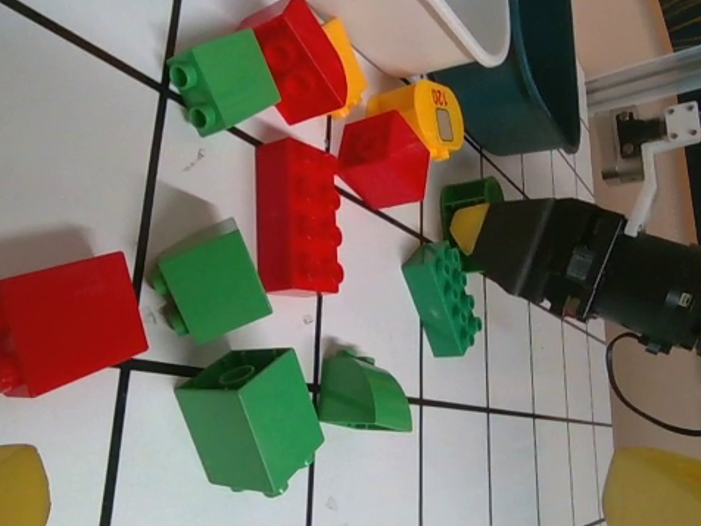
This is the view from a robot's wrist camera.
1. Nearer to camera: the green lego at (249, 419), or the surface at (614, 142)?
the green lego at (249, 419)
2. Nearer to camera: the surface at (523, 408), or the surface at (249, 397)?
the surface at (249, 397)
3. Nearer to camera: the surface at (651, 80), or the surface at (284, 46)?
the surface at (284, 46)
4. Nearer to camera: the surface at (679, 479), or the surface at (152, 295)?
the surface at (679, 479)
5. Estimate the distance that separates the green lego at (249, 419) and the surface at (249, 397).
about 7 mm
